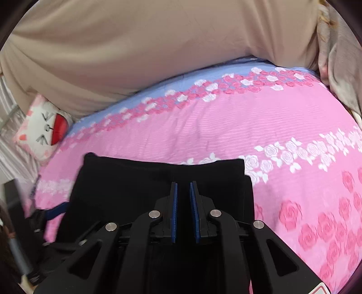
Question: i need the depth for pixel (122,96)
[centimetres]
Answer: 52.2 cm.

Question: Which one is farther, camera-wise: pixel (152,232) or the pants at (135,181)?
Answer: The pants at (135,181).

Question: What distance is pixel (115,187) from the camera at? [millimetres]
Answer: 192 mm.

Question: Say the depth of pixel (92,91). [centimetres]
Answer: 47.2 cm.

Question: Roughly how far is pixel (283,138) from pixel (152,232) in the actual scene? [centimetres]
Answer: 23.0 cm.

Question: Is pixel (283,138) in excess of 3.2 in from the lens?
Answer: Yes.

